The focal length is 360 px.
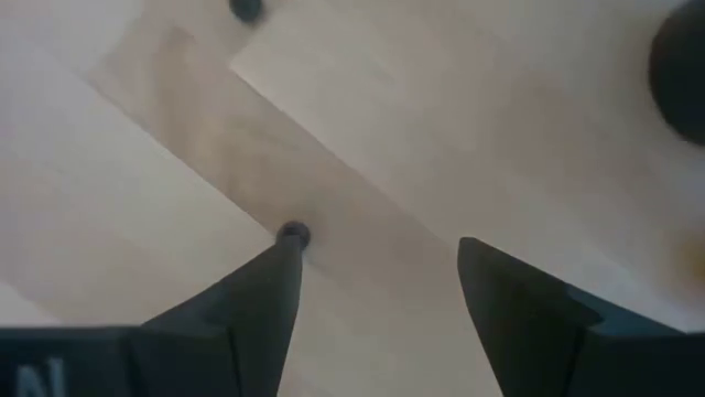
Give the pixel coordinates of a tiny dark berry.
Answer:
(292, 231)

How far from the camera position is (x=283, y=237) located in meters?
0.161

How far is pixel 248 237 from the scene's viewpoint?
16.2 cm

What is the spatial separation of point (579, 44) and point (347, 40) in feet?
0.361

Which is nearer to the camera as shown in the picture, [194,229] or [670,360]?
[670,360]

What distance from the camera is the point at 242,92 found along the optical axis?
16.4 centimetres

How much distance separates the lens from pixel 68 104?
163mm

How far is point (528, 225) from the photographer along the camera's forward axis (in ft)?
0.535

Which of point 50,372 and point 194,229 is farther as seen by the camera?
point 194,229

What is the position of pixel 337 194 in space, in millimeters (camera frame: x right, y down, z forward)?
(-7, -2, 163)

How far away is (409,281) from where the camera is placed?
16.1 centimetres

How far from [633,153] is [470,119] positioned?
0.258 feet

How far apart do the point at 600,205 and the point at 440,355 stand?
101 mm

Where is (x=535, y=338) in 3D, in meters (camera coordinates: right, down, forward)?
(0.034, 0.026, 0.066)

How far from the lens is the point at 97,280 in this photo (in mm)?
160

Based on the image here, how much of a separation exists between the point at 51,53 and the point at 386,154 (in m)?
0.161

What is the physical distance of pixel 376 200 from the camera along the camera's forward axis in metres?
0.163
